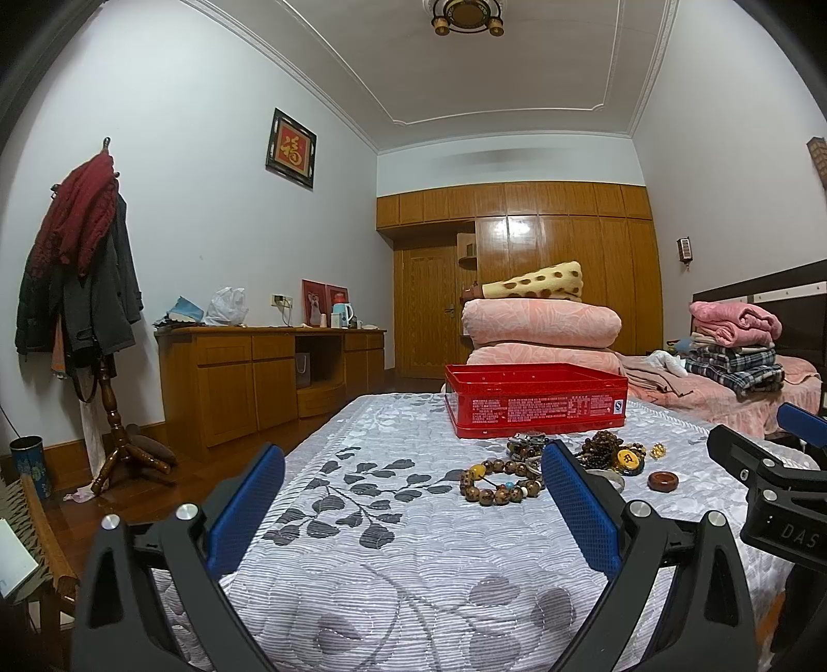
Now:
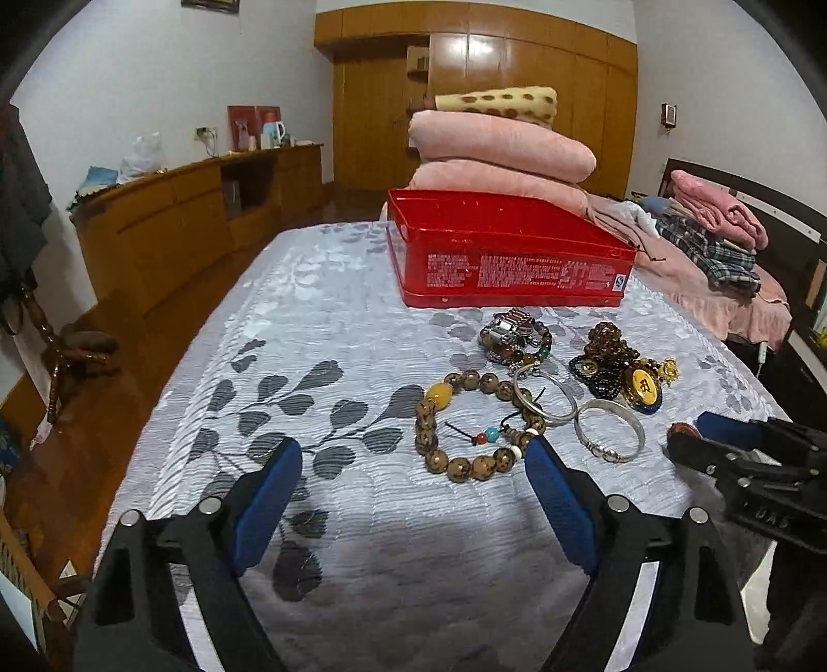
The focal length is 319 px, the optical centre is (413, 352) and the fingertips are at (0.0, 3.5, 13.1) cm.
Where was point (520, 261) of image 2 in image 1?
[536, 401]
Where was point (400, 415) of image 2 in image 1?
[451, 480]
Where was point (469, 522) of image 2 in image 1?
[492, 522]
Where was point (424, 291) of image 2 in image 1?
[470, 426]
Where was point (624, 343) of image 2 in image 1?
[612, 438]
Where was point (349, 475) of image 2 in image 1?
[417, 501]
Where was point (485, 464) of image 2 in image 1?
[502, 492]
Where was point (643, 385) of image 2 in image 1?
[626, 458]
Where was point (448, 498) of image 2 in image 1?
[479, 512]
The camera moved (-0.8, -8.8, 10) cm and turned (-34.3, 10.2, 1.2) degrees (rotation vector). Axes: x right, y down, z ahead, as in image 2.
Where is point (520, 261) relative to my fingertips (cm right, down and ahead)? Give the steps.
Same point in image 1: (536, 401)
Lens distortion: too large to triangulate
Depth ≈ 24.9 cm
Right of the camera ≈ 8.9 cm
Down from the camera ≈ -7.7 cm
Offset = (right, down, depth) − fingertips = (8.9, -7.7, 24.9) − (0.0, 3.5, 13.1) = (8.9, -11.2, 11.8) cm
Would closing now pinch that exact spot? no
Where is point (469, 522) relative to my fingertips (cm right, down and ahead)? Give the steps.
Same point in image 1: (492, 522)
Lens distortion: significant, but it mostly cancels in the depth
With the camera's turn undone = (492, 522) rotated by (34.3, -10.2, -1.2) degrees = (428, 314)
Shift in y = 314 − 522 = -208 px
Pixels from centre = 314 − 352 = -38 px
Depth = (focal length × move down − pixels from centre × move ahead) ÷ shift = (319 × (-8.8) − (-38) × 10) ÷ (-208) = (-2807.2 − (-380)) ÷ (-208) = -2427.2 ÷ (-208) = 11.7 cm
Right of the camera ≈ 2.3 cm
Down from the camera ≈ 7.0 cm
Offset = (right, down, depth) − fingertips = (2.3, 7.0, 11.7) − (0.0, 3.5, 13.1) = (2.3, 3.5, -1.4) cm
Would closing now pinch that exact spot? no
